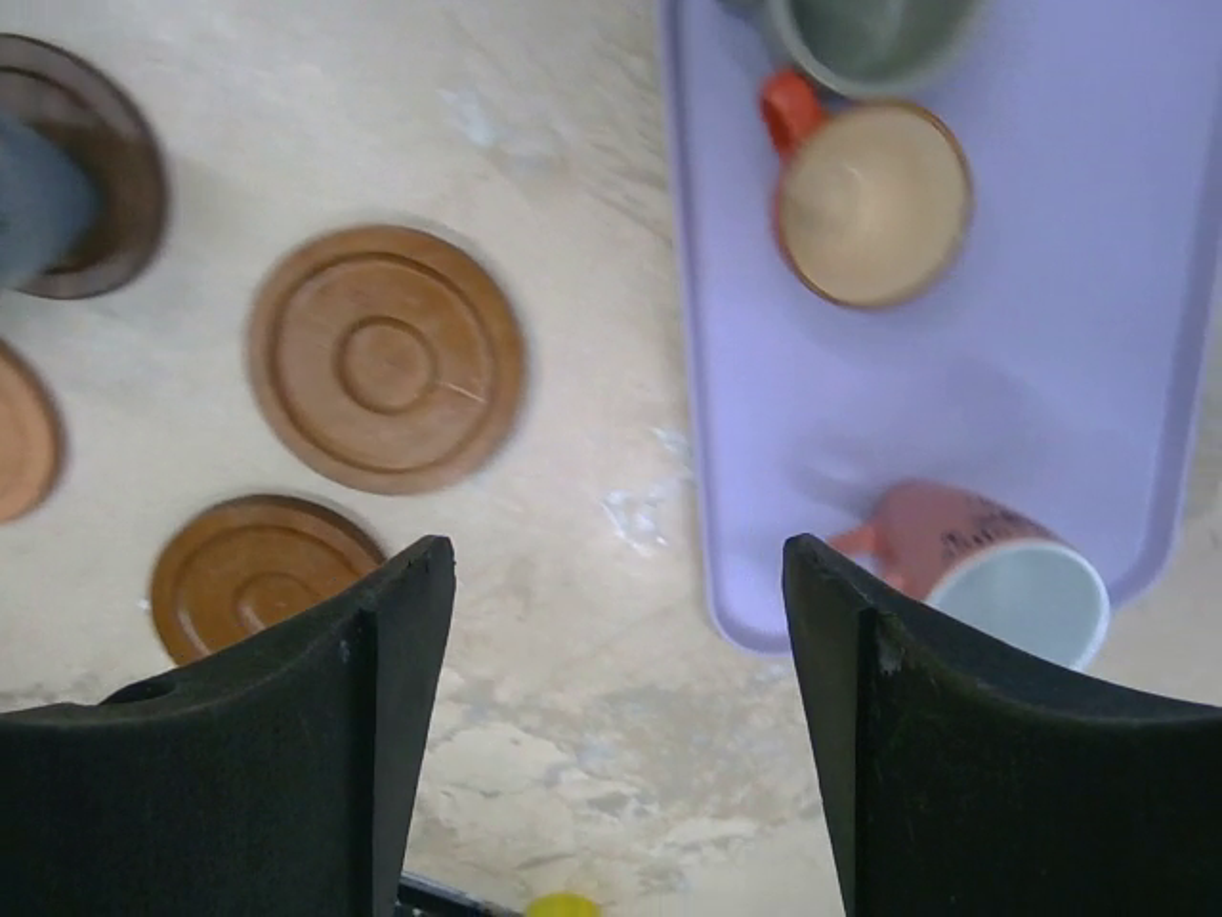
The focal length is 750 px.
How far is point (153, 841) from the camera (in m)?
0.058
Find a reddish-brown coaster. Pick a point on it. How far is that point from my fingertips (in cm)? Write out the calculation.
Where the fingertips would meet: at (618, 548), depth ≈ 15.0 cm
Reddish-brown coaster: at (268, 574), depth ≈ 33.3 cm
Ahead = object depth - fingertip depth = 33.3 - 15.0 = 18.3 cm
Right of the fingertips ≈ -15.7 cm
Down from the fingertips ≈ 3.1 cm
Straight-line distance = sqrt(ahead^2 + right^2 + down^2) = sqrt(18.3^2 + (-15.7)^2 + 3.1^2) = 24.3 cm
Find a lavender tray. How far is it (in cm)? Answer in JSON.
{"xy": [1070, 363], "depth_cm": 32.4}
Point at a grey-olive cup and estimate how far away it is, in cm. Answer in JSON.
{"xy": [869, 29], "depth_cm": 26.4}
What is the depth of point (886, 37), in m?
0.263
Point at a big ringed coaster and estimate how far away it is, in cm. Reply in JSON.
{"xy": [386, 360], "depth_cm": 30.3}
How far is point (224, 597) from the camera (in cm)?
33.5
